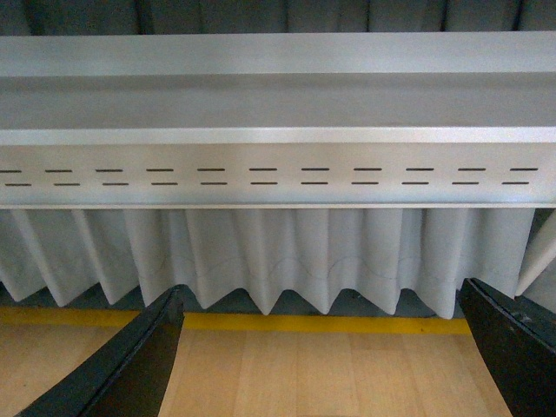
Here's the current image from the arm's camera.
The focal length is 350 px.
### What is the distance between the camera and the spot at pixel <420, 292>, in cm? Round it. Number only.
79

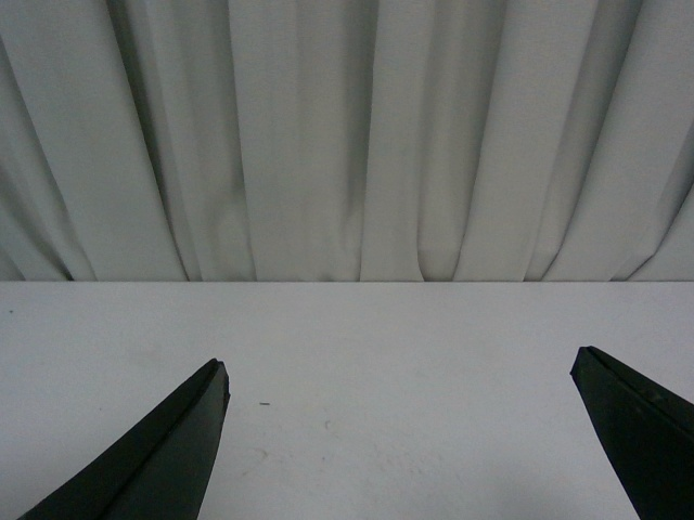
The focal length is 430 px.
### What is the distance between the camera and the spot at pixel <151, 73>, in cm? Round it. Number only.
45

